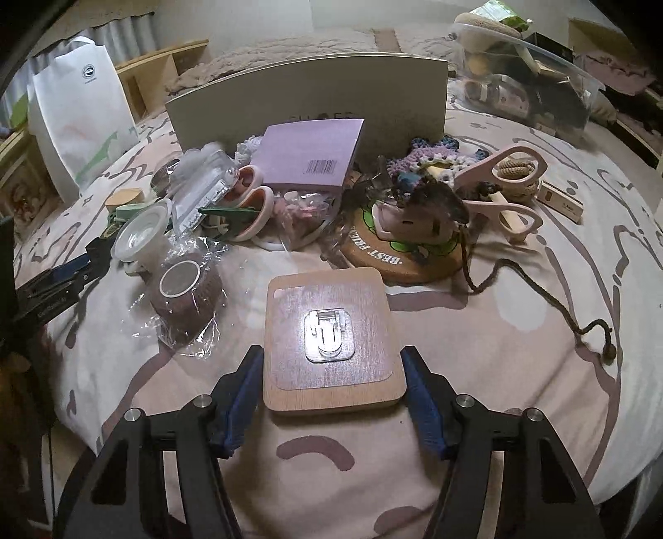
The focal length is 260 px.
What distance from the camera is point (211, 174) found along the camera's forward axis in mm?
203

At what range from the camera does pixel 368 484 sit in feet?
0.265

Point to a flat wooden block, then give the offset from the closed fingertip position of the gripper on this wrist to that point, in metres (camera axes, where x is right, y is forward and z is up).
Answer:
[331,340], offset (-0.002, -0.019, 0.013)

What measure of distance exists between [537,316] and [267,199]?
0.644 feet

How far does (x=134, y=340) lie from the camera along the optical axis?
13.6 cm

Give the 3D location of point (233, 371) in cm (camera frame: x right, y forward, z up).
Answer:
(-5.2, 12.0, -4.5)

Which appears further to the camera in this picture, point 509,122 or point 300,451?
point 509,122

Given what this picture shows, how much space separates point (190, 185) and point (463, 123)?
427 millimetres

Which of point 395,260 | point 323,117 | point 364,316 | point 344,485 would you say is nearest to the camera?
point 344,485

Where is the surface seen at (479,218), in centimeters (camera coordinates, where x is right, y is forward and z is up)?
(11.5, 17.3, 5.2)

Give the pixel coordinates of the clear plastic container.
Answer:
(551, 78)

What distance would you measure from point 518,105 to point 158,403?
2.344 feet

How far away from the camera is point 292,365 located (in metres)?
0.105

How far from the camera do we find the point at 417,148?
0.193m

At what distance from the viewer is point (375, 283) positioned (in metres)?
0.129

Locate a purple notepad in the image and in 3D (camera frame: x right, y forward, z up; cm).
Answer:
(313, 154), at (-1.5, 17.4, 9.8)

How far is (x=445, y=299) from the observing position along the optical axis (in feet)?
0.443

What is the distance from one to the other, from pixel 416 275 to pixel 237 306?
0.109 metres

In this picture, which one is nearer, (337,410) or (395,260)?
(337,410)

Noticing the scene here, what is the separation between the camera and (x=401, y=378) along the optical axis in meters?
0.098
